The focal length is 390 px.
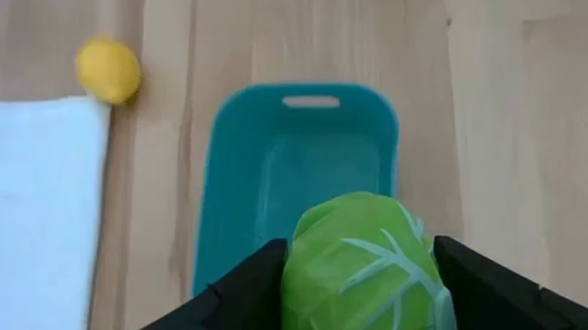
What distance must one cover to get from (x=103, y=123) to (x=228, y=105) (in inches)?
5.47

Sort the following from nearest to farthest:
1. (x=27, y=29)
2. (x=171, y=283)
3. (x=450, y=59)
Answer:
(x=450, y=59), (x=171, y=283), (x=27, y=29)

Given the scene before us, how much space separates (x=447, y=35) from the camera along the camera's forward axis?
0.854 feet

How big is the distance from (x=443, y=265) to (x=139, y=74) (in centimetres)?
28.1

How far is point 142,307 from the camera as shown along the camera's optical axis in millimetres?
279

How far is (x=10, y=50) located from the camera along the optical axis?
0.367 m

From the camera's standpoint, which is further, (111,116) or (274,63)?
(111,116)

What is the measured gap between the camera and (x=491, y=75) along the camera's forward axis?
24.6cm

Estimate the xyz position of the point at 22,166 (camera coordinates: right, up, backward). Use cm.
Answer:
(-21.3, -0.2, -32.2)

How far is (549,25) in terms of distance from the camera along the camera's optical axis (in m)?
0.243

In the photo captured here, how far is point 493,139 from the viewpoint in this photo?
23.8cm

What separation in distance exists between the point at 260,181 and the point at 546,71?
0.644 feet

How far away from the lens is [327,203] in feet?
0.327

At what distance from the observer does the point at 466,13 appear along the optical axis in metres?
0.260

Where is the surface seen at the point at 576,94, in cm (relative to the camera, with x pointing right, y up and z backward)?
(17.3, 4.3, -23.0)

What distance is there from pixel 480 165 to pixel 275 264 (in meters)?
0.194

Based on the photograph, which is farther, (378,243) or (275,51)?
(275,51)
